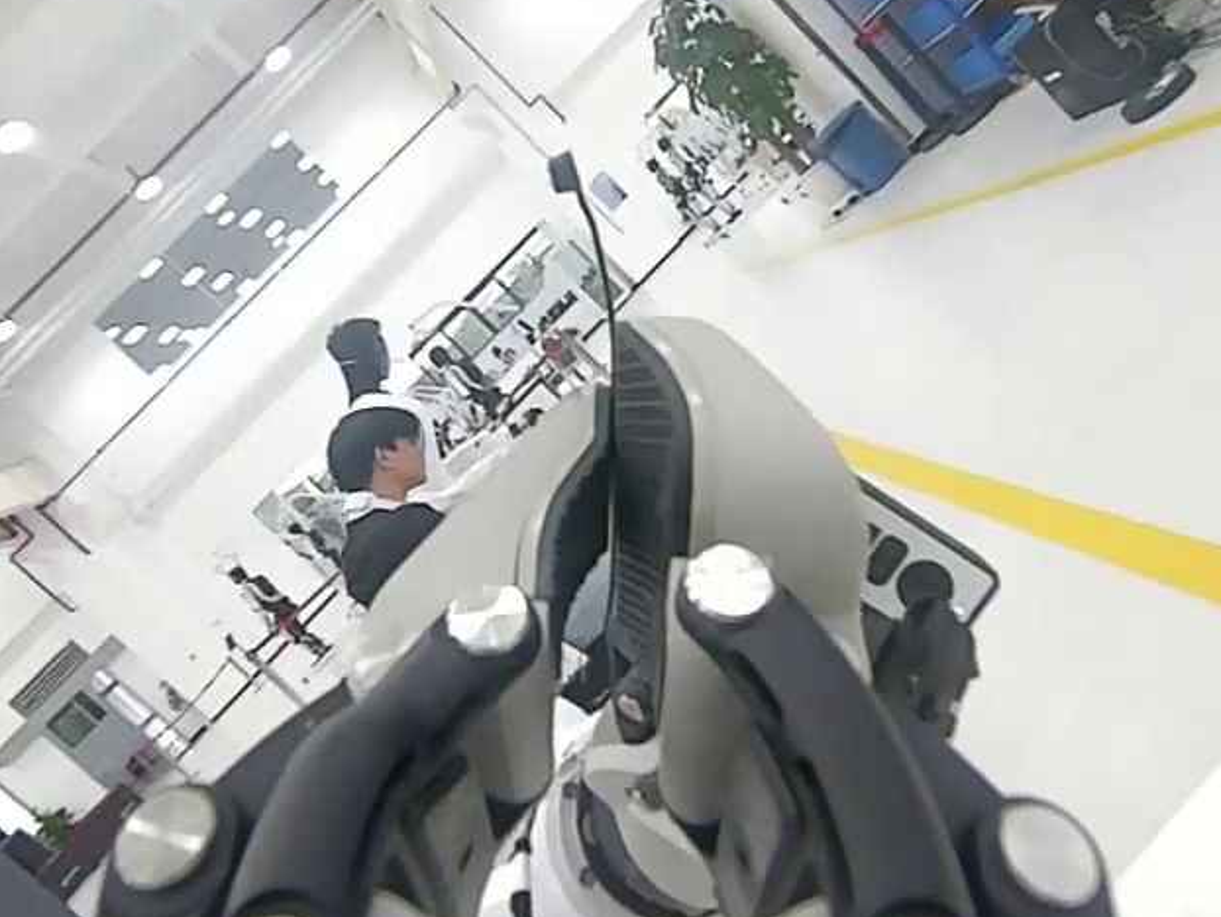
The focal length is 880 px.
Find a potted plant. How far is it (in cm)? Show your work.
Location: (727, 71)
Opposite edges: (654, 15), (801, 123)
Size in the image = √((801 - 654)² + (123 - 15)²) = 182 px
Actual size ≈ 120.1 cm
Distance = focal length × actual size / size in the image = 880 × 120.1 / 182 = 580.7 cm
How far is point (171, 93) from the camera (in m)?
6.636
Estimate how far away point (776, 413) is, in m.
0.102
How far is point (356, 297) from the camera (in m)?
7.326
